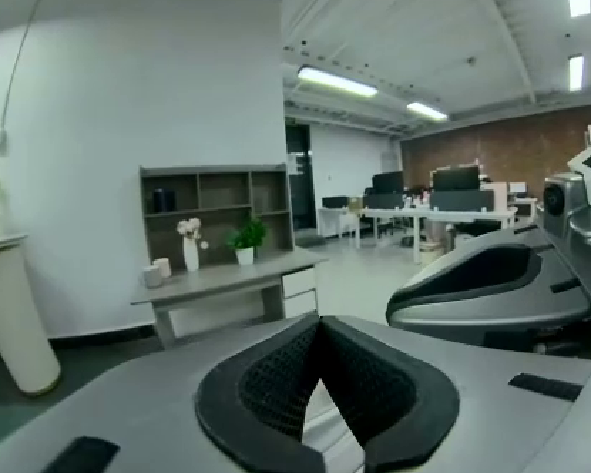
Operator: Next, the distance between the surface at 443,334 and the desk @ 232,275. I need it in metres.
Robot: 1.08 metres
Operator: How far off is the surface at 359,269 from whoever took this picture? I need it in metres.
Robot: 2.91 metres
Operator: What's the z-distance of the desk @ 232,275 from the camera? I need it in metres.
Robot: 1.08 metres
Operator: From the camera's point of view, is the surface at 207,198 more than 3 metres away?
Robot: no
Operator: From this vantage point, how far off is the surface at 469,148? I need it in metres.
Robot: 3.80 metres
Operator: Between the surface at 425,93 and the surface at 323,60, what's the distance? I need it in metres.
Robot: 2.15 metres
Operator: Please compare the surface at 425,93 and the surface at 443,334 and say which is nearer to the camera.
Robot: the surface at 443,334
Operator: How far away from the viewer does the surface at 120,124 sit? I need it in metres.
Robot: 0.99 metres
